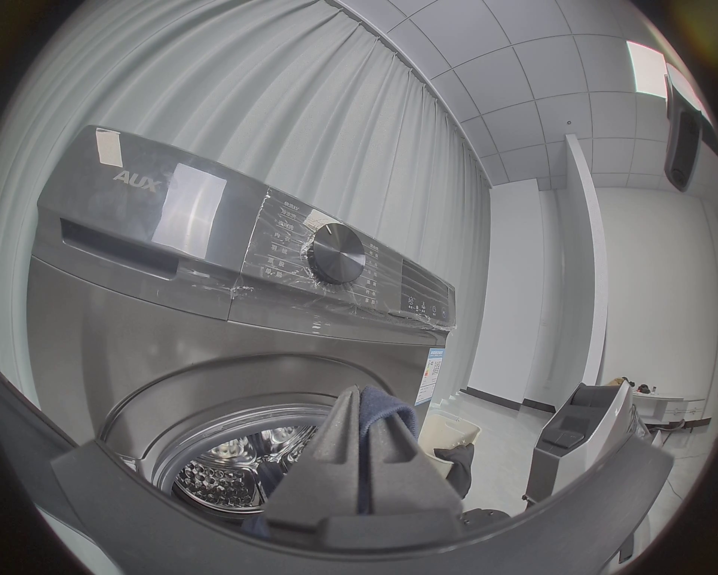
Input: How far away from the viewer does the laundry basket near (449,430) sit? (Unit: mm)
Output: It's about 738 mm away.
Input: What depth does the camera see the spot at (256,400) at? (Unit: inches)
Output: That's 6.4 in.
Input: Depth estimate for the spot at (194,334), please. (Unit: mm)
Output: It's 120 mm away.
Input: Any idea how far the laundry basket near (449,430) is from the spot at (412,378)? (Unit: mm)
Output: That's roughly 773 mm.
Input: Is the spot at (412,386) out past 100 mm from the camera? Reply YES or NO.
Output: YES
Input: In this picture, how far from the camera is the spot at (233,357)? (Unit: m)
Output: It's 0.141 m away.
